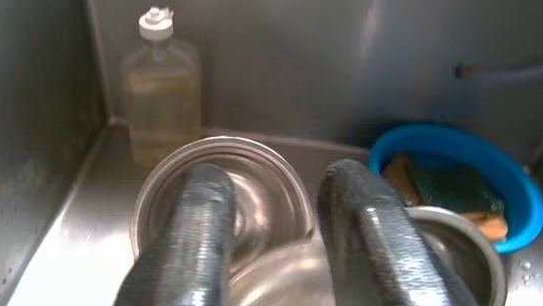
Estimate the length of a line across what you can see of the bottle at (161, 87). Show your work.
Real size ≈ 7.3 cm
Endpoints: (122, 87), (201, 87)
Size in the image = 201 - 122 = 79 px
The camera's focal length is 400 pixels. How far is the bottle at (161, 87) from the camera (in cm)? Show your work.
Depth = focal length × real size / size in the image = 400 × 7.3 / 79 = 37.0 cm
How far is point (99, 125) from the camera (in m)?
0.43
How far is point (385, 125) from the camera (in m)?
0.44
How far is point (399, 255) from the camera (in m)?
0.06
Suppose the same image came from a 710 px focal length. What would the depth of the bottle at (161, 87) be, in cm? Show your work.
Depth = focal length × real size / size in the image = 710 × 7.3 / 79 = 65.6 cm
